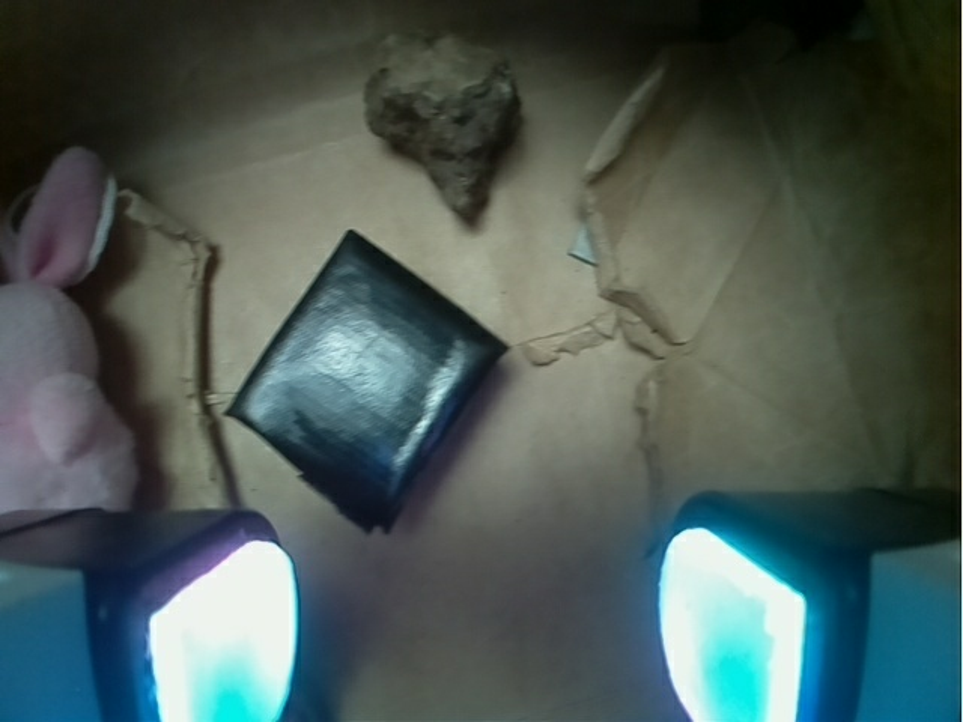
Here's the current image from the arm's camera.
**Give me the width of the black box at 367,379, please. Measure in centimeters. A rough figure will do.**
4 centimeters or so.

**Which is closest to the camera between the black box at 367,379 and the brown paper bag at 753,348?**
The black box is closer to the camera.

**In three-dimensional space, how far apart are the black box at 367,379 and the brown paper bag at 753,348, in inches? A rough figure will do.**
~4 inches

